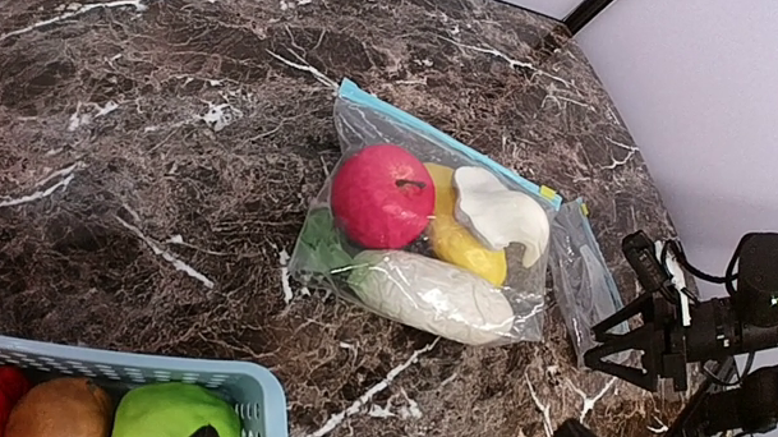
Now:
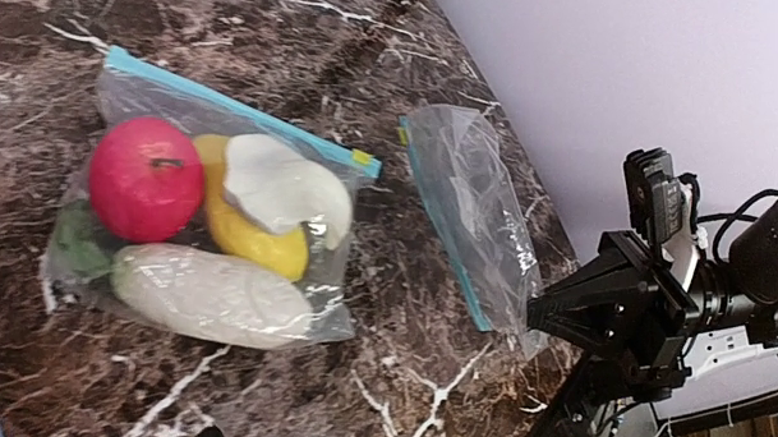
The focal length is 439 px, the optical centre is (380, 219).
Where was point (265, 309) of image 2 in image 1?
[484, 310]
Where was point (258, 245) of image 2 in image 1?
[474, 258]
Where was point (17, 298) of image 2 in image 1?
[257, 286]
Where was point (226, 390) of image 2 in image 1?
[429, 380]
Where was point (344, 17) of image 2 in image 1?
[510, 64]
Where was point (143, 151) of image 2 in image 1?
[392, 172]
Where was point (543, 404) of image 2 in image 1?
[665, 426]
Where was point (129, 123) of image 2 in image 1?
[377, 147]
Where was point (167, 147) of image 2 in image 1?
[409, 171]
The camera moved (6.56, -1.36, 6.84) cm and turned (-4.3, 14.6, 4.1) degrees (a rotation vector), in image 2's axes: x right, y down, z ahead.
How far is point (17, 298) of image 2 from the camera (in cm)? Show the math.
Match in image 1: (257, 286)
Lens distortion: too large to triangulate
Estimated depth ≈ 19.9 cm
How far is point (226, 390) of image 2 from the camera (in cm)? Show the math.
Match in image 1: (429, 380)
Lens distortion: too large to triangulate
Estimated depth ≈ 26.7 cm
